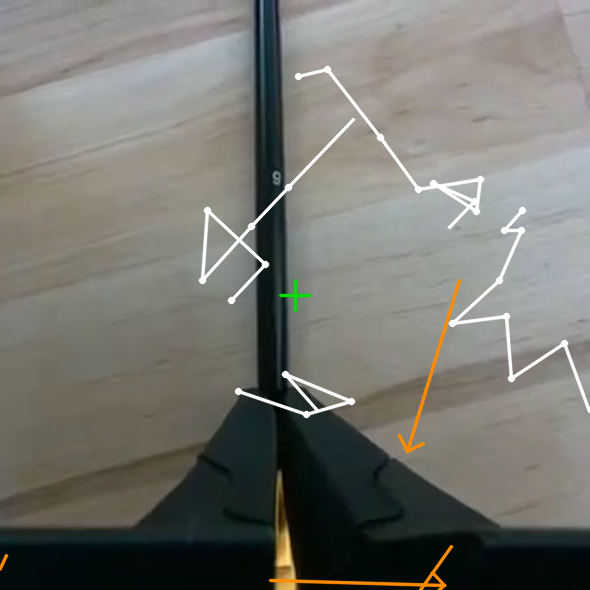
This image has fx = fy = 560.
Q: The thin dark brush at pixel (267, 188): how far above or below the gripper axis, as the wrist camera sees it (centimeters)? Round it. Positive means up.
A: 4
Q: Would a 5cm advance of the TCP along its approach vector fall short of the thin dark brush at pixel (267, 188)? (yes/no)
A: no
